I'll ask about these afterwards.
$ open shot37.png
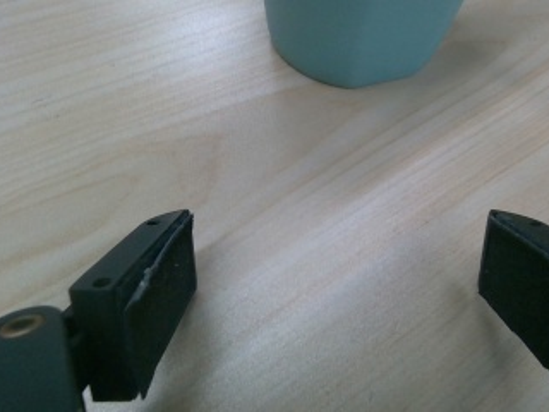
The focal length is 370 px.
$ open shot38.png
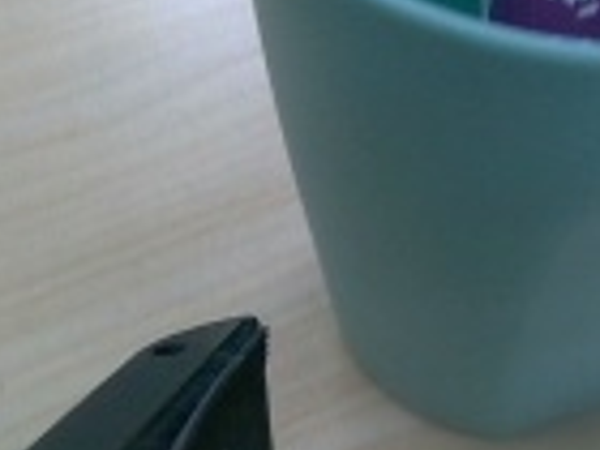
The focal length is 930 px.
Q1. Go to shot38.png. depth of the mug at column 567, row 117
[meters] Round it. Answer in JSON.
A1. {"estimate_m": 0.10}

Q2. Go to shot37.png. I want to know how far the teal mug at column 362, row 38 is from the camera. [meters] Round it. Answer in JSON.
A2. {"estimate_m": 0.12}

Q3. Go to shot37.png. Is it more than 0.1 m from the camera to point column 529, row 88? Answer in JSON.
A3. {"estimate": true}

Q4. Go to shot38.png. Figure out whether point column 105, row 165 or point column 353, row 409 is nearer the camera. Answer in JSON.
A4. {"estimate": "point column 353, row 409"}

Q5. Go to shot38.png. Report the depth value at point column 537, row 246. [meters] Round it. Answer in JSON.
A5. {"estimate_m": 0.12}

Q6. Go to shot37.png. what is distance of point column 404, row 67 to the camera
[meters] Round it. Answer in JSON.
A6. {"estimate_m": 0.14}

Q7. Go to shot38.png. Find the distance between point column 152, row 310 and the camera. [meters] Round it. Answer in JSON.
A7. {"estimate_m": 0.20}

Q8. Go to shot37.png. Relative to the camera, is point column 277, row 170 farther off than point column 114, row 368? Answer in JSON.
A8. {"estimate": true}

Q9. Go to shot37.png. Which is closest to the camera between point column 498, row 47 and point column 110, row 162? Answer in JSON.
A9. {"estimate": "point column 110, row 162"}

